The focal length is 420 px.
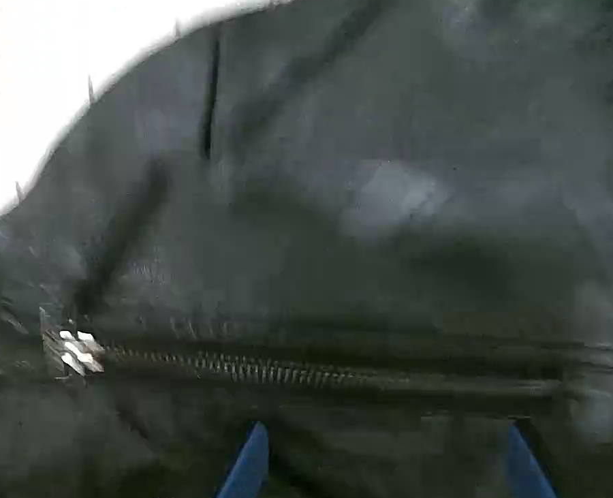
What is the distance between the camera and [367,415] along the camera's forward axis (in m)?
0.110

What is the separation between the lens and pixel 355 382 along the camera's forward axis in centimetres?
11.2

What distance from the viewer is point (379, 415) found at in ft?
0.358

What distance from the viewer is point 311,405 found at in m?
0.114
